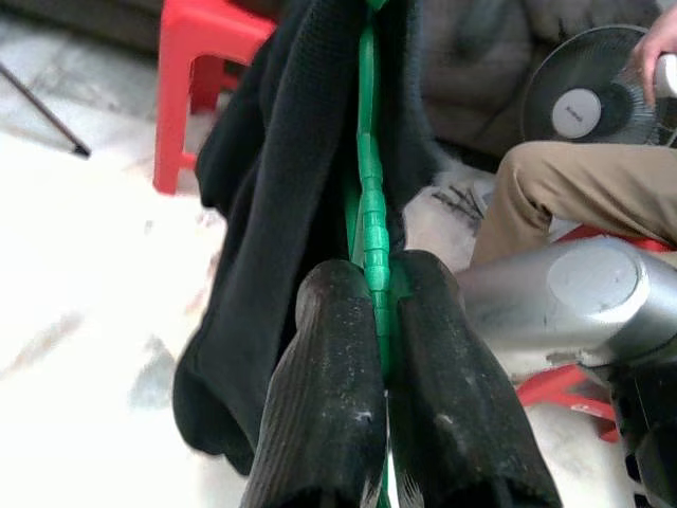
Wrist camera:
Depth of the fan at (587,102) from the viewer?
98.7 centimeters

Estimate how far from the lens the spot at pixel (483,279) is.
30.9 centimeters

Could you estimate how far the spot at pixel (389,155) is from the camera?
10.6 centimeters

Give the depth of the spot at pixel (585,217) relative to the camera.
74.2 centimeters

